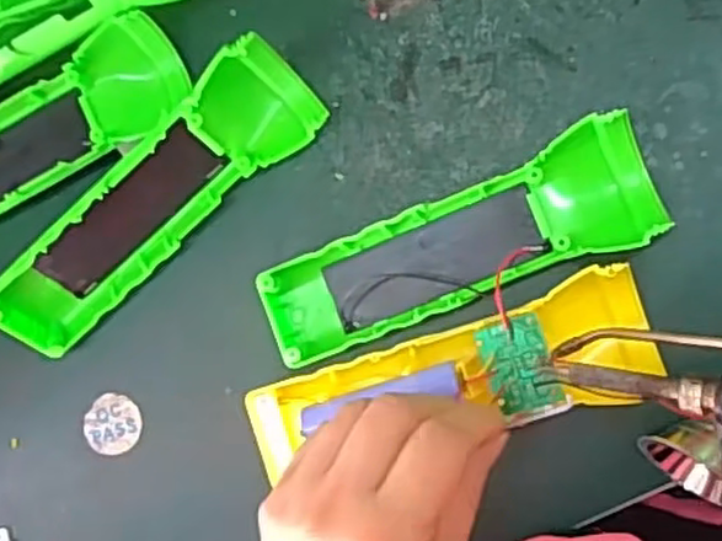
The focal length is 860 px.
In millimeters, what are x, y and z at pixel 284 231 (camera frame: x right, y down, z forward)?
(-33, -17, 373)

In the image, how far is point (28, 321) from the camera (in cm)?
38.2

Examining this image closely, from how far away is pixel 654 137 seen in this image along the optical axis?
34.5 centimetres

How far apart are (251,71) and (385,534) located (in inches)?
7.99

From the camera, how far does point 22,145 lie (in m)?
0.396

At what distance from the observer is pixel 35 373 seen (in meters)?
0.392

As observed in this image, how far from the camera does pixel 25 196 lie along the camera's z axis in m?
0.385

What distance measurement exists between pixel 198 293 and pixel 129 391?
0.055 meters

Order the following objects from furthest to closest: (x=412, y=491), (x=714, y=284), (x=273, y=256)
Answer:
(x=273, y=256) → (x=714, y=284) → (x=412, y=491)

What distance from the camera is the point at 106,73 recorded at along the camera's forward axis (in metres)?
0.384

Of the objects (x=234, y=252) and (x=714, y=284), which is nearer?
(x=714, y=284)

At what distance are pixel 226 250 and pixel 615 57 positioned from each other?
0.599 feet

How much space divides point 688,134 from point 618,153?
0.032m

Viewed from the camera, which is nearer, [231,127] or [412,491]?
[412,491]

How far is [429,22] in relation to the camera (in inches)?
14.39

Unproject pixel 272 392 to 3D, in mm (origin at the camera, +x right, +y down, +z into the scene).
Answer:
(-36, 51, 359)

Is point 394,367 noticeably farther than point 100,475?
No

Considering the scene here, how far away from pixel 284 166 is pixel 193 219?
0.046 meters

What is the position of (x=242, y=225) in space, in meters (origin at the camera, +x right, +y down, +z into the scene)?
(-0.051, -0.019, 0.377)

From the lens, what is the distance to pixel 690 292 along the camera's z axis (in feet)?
1.119

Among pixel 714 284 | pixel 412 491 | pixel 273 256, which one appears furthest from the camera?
pixel 273 256

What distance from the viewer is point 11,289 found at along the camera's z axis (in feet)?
1.233

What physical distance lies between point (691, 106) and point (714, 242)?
2.19 inches
